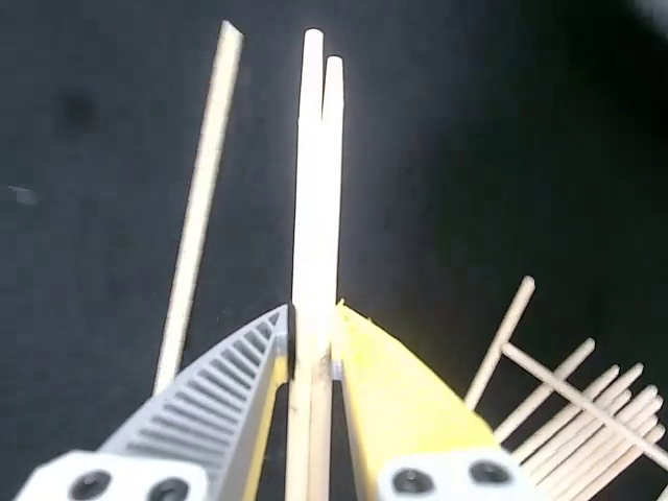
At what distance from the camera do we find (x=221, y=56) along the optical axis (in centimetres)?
25.7

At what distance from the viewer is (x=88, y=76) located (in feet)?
0.812

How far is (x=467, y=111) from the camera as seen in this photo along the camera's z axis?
267mm

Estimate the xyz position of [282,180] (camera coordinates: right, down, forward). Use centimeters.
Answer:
(-2.2, -3.4, 25.4)

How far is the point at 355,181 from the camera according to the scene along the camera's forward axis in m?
0.257

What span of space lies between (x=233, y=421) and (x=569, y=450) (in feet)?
0.776

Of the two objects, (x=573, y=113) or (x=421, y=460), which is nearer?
(x=421, y=460)

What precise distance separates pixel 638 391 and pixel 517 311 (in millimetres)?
82

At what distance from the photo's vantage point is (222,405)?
95mm

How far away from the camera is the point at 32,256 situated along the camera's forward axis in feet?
0.782

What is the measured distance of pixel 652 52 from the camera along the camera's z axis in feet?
0.928

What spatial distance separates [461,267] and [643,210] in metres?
0.113

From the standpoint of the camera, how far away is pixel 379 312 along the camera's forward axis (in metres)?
0.253

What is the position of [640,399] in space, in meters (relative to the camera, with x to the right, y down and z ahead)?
(0.176, 0.086, 0.263)

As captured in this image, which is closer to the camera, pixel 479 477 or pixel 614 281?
pixel 479 477

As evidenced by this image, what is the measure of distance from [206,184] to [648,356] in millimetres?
262

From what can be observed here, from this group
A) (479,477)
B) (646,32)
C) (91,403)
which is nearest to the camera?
(479,477)

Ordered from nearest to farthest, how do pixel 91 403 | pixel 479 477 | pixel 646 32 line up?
pixel 479 477
pixel 91 403
pixel 646 32

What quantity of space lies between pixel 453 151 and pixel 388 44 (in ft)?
0.230

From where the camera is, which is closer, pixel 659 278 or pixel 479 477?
pixel 479 477

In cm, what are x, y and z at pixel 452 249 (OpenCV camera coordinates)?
(7.1, 0.3, 26.0)

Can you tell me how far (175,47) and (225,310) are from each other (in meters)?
0.142

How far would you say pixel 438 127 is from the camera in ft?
0.868
